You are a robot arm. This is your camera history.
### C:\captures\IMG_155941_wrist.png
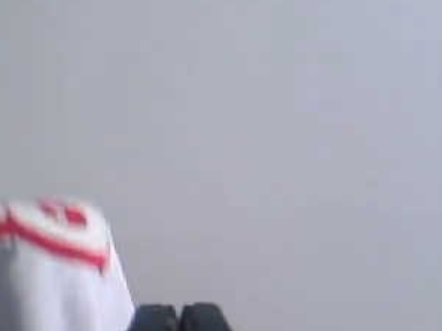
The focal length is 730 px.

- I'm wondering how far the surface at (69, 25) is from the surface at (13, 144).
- Estimated: 11.9 centimetres.
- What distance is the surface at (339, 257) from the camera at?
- 68.8 centimetres.
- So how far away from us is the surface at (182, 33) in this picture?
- The surface at (182, 33) sits about 67.2 centimetres away.
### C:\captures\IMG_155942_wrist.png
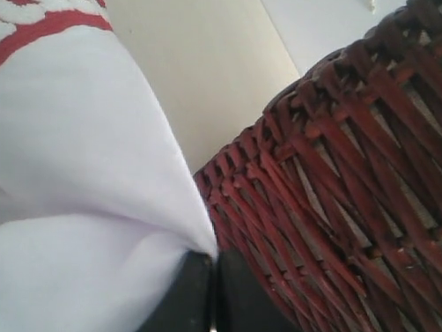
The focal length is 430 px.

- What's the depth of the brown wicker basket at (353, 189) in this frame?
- The brown wicker basket at (353, 189) sits about 16.9 centimetres away.
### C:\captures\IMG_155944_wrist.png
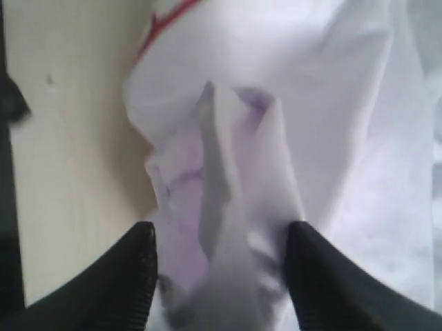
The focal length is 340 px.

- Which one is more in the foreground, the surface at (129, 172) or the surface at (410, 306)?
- The surface at (410, 306) is the nearer one.
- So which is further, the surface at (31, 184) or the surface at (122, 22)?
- The surface at (122, 22), it's more distant.
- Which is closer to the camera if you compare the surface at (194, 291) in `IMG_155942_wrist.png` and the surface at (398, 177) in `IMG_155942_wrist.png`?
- That would be the surface at (194, 291) in `IMG_155942_wrist.png`.
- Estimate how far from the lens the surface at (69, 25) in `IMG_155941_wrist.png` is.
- The surface at (69, 25) in `IMG_155941_wrist.png` sits about 65.7 centimetres away.
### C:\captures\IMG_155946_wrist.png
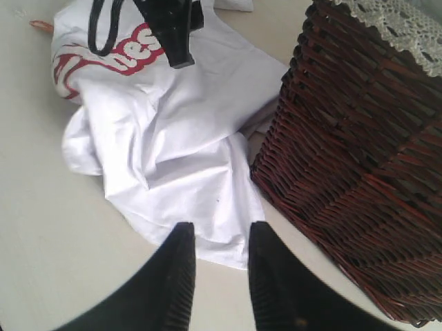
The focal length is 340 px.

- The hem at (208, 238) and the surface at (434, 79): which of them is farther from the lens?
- The hem at (208, 238), by depth.
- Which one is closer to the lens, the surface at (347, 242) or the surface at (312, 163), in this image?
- The surface at (312, 163) is closer to the camera.
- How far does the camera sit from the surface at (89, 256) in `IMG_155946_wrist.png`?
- 42.3 centimetres from the camera.
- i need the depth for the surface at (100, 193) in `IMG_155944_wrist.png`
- Depth: 22.6 centimetres.
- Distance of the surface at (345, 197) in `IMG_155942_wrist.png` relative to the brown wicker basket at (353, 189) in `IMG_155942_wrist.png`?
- Somewhere around 0.5 centimetres.
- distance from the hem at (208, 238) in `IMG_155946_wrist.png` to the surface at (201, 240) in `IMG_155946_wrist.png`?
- Roughly 0.9 centimetres in a straight line.
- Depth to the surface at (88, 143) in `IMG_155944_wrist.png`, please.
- That's 23.4 centimetres.
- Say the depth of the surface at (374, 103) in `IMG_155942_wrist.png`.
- I'd say 15.2 centimetres.
